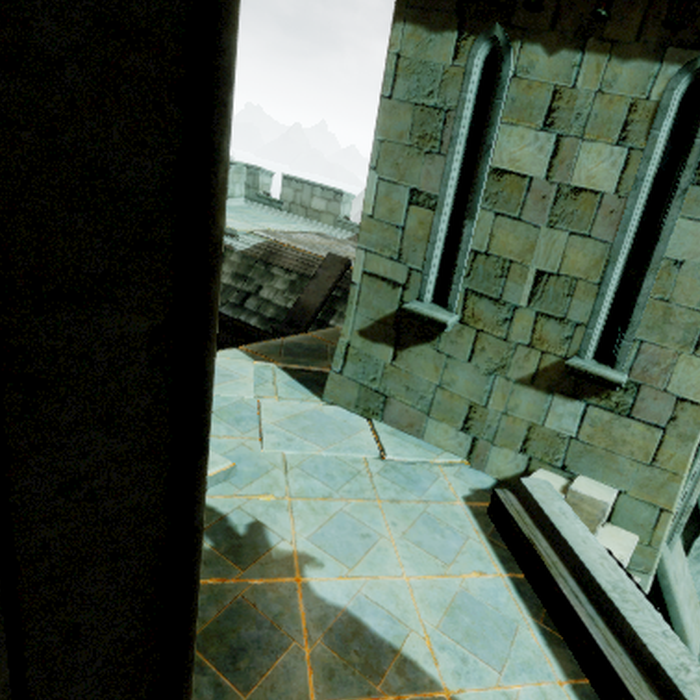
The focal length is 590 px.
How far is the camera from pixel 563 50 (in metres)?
4.55

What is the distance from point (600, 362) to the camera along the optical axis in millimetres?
4715

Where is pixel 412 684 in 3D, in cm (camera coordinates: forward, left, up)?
(297, -33, -180)

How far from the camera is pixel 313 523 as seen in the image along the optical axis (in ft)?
14.0

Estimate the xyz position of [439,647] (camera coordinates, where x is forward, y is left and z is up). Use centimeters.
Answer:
(324, -52, -174)

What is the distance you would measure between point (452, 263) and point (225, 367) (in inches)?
110

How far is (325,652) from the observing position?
3.13 m

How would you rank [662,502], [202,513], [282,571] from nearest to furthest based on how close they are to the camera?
1. [202,513]
2. [282,571]
3. [662,502]

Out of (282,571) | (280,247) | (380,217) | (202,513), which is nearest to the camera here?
(202,513)

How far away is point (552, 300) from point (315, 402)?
2701 mm

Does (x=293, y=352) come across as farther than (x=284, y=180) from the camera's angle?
No

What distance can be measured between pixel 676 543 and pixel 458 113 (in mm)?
5330

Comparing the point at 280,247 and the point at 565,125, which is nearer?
the point at 565,125

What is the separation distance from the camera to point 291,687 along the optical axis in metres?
2.89

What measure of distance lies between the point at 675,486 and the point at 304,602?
10.2 ft

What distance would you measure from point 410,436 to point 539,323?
172 centimetres

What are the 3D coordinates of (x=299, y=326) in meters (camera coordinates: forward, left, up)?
(14.18, 1.09, 0.47)

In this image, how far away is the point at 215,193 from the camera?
1.35 meters

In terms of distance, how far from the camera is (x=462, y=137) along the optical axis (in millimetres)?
5121

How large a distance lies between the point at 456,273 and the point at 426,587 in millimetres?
2776

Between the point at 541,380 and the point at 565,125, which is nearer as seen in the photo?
the point at 565,125

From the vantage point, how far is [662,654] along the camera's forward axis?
289 centimetres

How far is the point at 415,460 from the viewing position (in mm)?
5362
